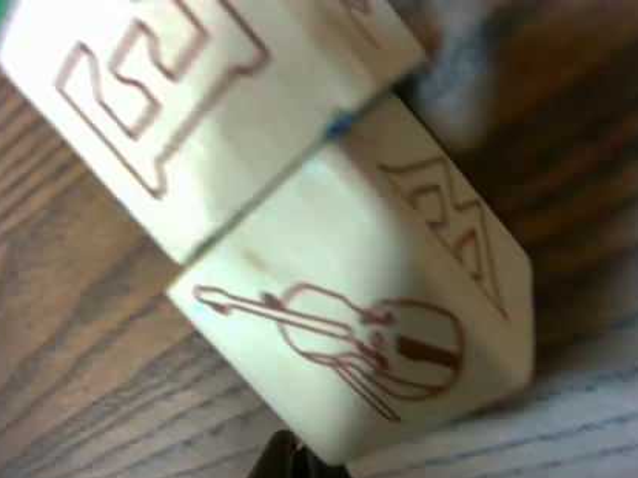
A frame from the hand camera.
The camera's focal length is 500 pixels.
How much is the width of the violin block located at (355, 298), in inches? 1.5 inches.
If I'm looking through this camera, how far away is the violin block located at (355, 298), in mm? 52 millimetres.
